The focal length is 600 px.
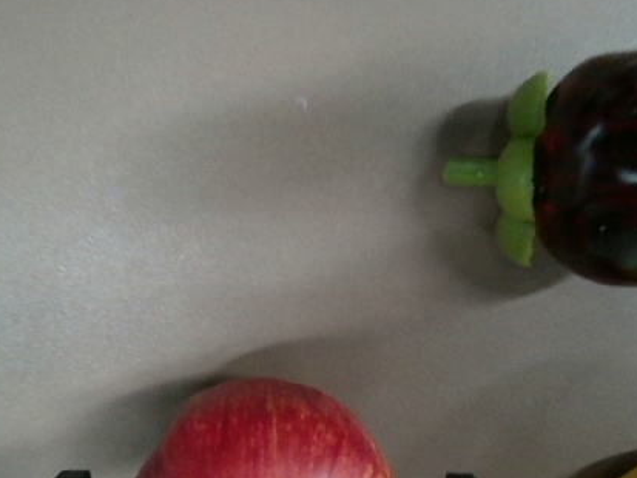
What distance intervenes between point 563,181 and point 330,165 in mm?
69

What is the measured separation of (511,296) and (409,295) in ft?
0.111

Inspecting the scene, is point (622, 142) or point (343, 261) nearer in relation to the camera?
point (622, 142)

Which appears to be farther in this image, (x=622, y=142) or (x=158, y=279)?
(x=158, y=279)

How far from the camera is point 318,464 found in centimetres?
13.3

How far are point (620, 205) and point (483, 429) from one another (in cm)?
9.0

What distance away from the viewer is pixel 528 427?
199 millimetres

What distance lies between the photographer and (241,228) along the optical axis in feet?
0.614

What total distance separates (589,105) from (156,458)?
0.135 meters

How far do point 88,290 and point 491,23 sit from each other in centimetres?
15.0

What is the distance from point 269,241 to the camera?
18.8 centimetres

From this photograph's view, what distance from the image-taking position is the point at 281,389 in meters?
0.154

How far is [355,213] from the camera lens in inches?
7.48

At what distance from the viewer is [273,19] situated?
0.608ft

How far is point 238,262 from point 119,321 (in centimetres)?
4.2

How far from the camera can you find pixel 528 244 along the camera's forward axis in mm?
172

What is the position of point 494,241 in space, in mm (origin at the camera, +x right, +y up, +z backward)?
(56, -1, -194)

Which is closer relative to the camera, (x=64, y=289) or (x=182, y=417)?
(x=182, y=417)

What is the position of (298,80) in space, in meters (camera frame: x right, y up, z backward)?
(-0.006, 0.048, -0.187)

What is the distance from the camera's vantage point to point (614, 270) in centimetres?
15.5

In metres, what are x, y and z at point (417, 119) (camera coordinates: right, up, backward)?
(0.031, 0.037, -0.190)
